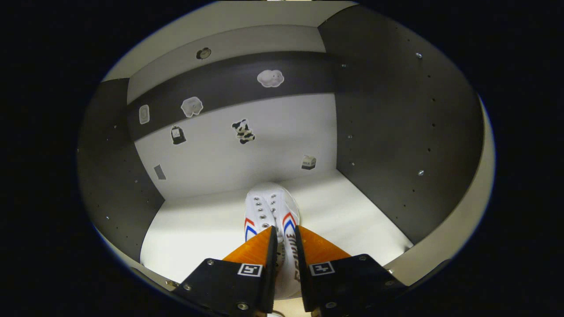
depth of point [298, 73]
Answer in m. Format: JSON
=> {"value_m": 0.208}
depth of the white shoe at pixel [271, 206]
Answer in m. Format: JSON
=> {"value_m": 0.200}
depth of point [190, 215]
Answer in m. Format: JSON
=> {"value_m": 0.238}
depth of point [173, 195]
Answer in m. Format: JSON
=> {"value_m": 0.279}
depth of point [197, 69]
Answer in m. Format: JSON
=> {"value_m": 0.164}
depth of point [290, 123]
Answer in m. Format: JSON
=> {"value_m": 0.256}
